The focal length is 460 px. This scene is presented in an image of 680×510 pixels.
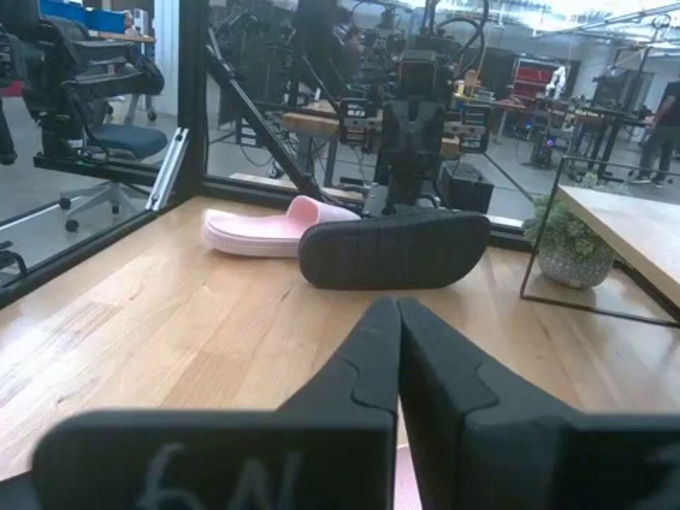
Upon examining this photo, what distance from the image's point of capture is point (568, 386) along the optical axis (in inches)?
16.30

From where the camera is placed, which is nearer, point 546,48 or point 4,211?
point 4,211

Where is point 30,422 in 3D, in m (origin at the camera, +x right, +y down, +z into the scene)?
(-0.199, 0.108, 0.299)

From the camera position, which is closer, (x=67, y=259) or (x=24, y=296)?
(x=24, y=296)

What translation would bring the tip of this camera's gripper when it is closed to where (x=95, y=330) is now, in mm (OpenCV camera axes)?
(-222, 47, 291)

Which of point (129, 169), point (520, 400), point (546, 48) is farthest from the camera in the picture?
point (546, 48)

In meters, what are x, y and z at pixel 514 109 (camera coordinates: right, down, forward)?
(1.427, -1.183, 3.732)

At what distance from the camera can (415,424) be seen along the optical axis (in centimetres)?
8.6

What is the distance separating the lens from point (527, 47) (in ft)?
11.93

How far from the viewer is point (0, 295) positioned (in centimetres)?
41.6

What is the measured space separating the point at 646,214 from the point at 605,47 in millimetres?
3915

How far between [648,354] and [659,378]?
0.05 metres

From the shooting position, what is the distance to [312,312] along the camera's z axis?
47.6cm

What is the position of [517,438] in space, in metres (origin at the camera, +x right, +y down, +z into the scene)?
(0.019, 0.019, 0.048)

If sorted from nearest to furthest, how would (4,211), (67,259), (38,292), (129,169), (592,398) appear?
1. (592,398)
2. (38,292)
3. (67,259)
4. (129,169)
5. (4,211)

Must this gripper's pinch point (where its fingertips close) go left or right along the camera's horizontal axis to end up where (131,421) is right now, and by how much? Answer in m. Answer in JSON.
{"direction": "left", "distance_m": 0.029}

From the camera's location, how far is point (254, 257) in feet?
1.92

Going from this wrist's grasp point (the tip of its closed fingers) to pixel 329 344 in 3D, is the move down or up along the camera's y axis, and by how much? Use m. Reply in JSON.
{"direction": "down", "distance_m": 0.064}

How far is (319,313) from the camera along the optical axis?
0.47 metres

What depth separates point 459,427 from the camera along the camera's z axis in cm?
6.3

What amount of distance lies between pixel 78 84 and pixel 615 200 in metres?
0.79

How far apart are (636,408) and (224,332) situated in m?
0.37

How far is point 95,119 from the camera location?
793mm

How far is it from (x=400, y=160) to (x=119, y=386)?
51.8cm

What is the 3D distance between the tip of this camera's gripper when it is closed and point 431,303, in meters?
0.43

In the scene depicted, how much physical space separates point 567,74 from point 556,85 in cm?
12.0

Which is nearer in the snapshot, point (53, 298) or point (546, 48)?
point (53, 298)
